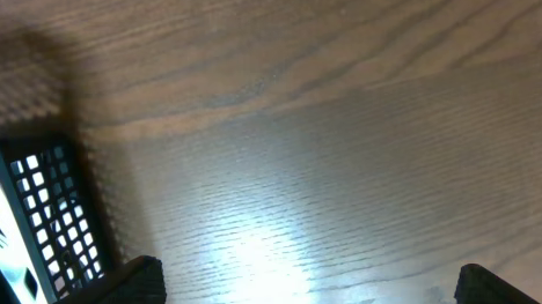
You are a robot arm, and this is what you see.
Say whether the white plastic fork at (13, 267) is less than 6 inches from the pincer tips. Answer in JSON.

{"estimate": false}

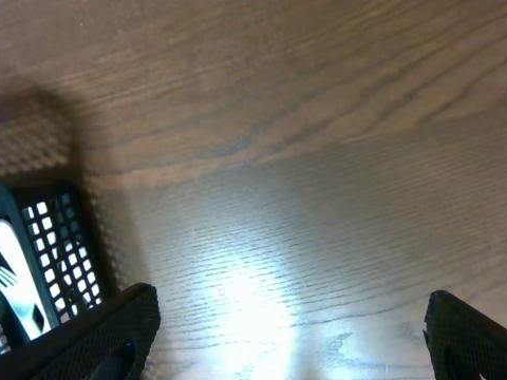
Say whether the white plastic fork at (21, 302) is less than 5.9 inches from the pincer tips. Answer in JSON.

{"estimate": false}

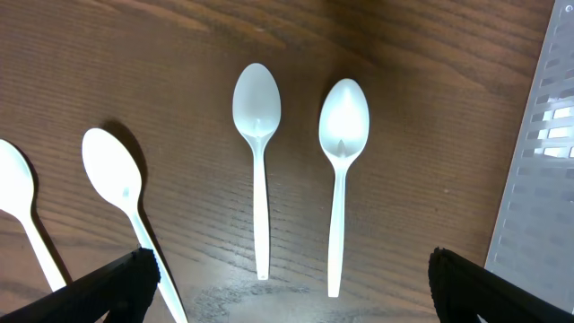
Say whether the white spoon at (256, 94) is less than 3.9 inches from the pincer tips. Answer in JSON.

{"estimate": false}

